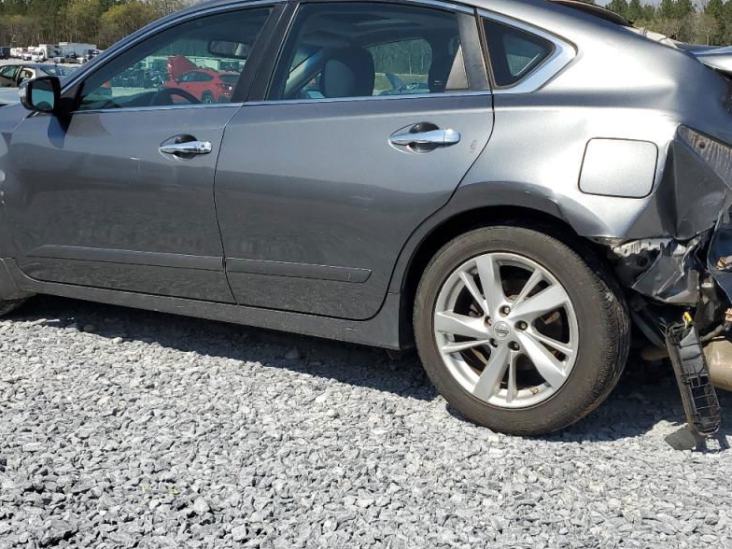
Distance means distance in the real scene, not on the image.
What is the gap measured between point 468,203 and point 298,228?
81 cm

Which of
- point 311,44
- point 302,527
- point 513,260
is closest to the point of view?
point 302,527

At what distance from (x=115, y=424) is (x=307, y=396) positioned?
2.77 feet

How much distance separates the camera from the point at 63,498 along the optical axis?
3.17 meters

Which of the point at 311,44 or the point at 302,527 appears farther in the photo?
the point at 311,44

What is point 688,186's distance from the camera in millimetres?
3298

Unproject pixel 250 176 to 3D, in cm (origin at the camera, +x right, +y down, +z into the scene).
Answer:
(-51, -43, 406)

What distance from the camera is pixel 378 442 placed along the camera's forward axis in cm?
368

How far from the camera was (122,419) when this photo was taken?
12.6 feet

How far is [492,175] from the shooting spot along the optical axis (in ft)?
11.5

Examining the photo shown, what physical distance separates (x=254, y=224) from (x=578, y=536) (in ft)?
6.40

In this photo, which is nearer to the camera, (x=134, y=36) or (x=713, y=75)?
(x=713, y=75)

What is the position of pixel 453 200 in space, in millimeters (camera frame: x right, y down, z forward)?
(344, -292, 3597)

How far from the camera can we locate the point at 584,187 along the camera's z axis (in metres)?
3.35

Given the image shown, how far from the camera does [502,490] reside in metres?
3.27

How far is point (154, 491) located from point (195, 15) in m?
2.40

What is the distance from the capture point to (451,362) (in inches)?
148

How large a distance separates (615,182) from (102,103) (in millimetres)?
2691

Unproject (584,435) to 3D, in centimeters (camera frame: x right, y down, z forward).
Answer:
(89, 66, 374)

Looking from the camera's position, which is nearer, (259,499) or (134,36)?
(259,499)

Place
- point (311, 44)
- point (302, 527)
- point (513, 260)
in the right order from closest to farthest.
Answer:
point (302, 527) → point (513, 260) → point (311, 44)

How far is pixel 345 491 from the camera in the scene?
10.7 feet

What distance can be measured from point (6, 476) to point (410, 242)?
1752 mm
